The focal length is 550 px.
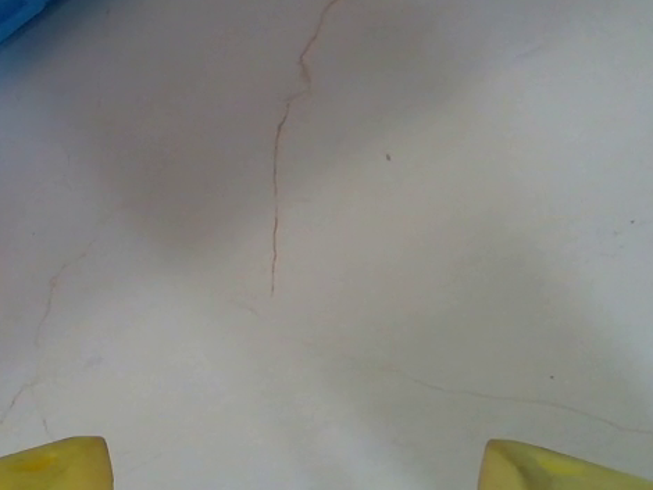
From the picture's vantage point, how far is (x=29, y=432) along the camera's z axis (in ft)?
0.755

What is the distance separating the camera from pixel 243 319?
0.673 ft

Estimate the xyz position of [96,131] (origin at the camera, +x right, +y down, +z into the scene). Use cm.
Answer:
(-9.8, -4.8, 22.7)

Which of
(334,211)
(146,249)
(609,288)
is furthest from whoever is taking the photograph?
(146,249)

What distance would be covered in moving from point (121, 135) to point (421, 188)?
0.410ft

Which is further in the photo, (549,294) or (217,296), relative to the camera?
(217,296)

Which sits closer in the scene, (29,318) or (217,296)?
(217,296)

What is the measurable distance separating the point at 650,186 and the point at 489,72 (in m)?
0.061

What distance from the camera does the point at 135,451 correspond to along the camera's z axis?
0.215 m

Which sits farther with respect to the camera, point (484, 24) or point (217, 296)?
point (217, 296)

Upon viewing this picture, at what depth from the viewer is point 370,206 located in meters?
0.194

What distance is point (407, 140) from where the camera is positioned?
192 mm

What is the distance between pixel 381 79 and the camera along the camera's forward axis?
19.5 centimetres

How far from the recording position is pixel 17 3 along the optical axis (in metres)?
0.203

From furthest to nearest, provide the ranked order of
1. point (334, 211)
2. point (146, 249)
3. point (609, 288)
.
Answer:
point (146, 249) > point (334, 211) > point (609, 288)

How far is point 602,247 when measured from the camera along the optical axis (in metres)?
0.174

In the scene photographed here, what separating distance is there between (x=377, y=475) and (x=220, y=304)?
85 millimetres

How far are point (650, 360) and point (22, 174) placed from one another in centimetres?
25.3

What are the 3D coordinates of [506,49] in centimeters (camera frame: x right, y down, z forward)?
(5.8, -6.4, 18.5)

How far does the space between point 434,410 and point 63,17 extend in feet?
0.731

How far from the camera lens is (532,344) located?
0.178 metres

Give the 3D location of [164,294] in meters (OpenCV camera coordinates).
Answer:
(-0.065, 0.020, 0.215)
